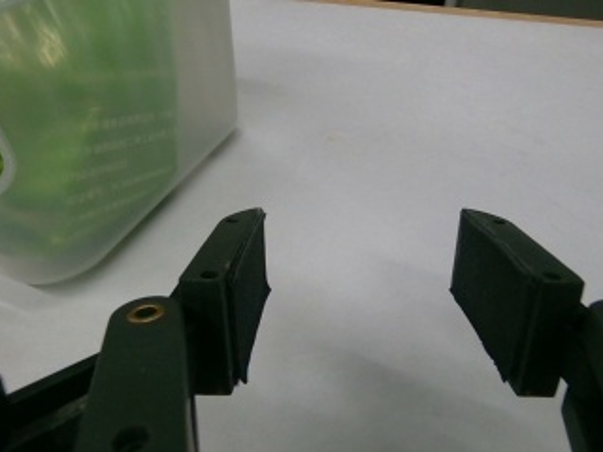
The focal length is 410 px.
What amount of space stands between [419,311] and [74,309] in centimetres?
11.9

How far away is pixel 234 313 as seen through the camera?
73 millimetres

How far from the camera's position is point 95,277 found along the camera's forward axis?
0.157 metres

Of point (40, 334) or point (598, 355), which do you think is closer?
point (598, 355)

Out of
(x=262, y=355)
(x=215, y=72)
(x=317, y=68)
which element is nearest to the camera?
(x=262, y=355)

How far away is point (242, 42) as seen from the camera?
0.309 m

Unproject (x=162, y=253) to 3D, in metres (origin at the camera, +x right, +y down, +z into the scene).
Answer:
(-0.054, 0.011, 0.163)

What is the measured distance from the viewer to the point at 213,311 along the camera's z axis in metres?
0.072

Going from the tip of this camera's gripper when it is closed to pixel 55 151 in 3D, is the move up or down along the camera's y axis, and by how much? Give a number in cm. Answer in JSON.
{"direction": "up", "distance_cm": 2.8}

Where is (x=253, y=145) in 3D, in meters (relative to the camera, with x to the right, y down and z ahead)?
(-0.024, -0.041, 0.211)

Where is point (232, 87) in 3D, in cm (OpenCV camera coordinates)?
(-3.3, -6.6, 19.8)

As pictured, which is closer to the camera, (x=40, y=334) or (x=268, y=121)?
(x=40, y=334)

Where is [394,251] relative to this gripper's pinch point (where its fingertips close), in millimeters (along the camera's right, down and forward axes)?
(20, 3, 44)

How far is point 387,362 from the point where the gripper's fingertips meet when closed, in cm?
3.9

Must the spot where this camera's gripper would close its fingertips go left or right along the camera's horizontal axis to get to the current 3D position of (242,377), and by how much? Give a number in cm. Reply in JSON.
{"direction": "left", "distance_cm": 2.7}

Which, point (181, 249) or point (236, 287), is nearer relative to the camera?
point (236, 287)

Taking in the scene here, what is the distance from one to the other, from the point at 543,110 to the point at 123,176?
215mm

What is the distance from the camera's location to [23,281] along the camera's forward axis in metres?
0.149

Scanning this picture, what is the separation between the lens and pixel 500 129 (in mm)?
208

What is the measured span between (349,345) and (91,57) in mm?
116

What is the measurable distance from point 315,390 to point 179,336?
69 mm

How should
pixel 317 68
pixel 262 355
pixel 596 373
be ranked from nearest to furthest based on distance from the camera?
pixel 596 373, pixel 262 355, pixel 317 68

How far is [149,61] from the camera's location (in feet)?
0.473

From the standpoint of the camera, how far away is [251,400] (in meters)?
0.119

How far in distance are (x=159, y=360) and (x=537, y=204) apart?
0.540 ft

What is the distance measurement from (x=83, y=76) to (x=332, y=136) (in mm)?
120

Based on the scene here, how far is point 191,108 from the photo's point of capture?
173mm
